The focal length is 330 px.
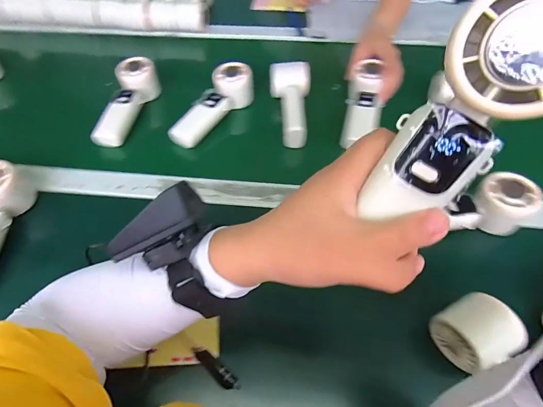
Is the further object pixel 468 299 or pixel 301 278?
pixel 468 299

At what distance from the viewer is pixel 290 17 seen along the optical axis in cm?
77.9

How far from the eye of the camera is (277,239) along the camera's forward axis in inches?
8.17

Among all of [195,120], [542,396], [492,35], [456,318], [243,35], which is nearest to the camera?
[492,35]

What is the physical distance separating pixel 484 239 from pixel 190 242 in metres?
0.367

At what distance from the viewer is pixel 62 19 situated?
0.665 meters

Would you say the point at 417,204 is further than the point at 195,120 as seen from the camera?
No

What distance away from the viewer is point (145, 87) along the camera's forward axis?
537 mm

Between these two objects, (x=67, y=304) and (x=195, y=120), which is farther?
(x=195, y=120)

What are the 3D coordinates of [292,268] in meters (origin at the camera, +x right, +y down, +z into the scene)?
(0.012, 0.039, 0.201)

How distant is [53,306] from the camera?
24.6 cm

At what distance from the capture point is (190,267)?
221 mm

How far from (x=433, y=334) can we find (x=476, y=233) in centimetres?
14.7

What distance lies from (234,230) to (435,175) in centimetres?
12.5

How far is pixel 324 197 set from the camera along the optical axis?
0.198m

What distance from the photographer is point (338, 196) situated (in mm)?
196

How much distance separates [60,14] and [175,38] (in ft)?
0.765

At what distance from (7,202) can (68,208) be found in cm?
9.0

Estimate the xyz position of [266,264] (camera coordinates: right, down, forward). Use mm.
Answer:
(-3, 39, 208)

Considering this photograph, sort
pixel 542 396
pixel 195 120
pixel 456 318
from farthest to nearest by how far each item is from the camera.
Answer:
pixel 195 120
pixel 456 318
pixel 542 396

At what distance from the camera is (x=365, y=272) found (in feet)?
0.626

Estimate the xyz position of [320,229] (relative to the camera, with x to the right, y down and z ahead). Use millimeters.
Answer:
(28, 15, 196)

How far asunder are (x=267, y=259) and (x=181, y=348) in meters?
0.197
